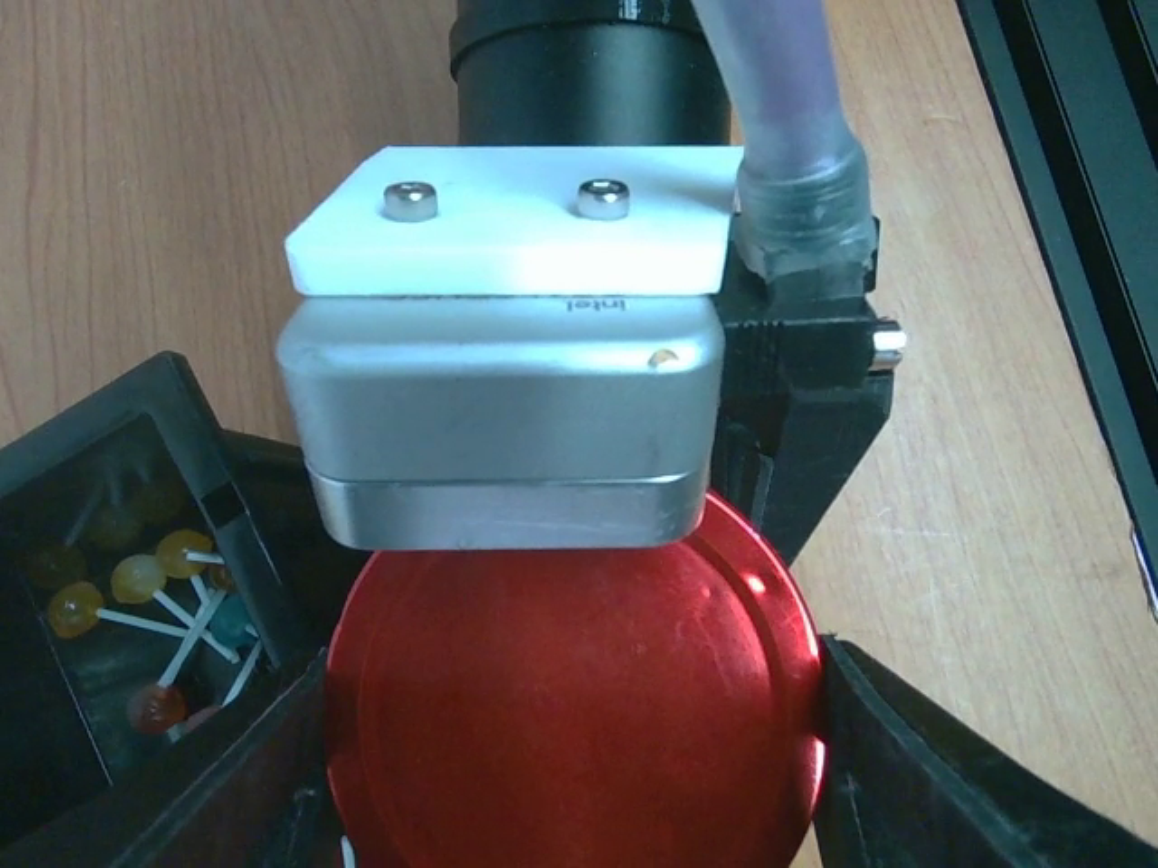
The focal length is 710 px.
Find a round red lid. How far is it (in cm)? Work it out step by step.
Location: (581, 709)
Opposite edges: (328, 681), (820, 681)
Size in the image = 820 − 328 = 492 px
Actual size ≈ 6.1 cm
Depth = focal length × actual size / size in the image = 710 × 6.1 / 492 = 8.8 cm
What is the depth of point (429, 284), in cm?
6.8
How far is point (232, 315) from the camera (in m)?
0.225
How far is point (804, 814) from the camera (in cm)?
8.4
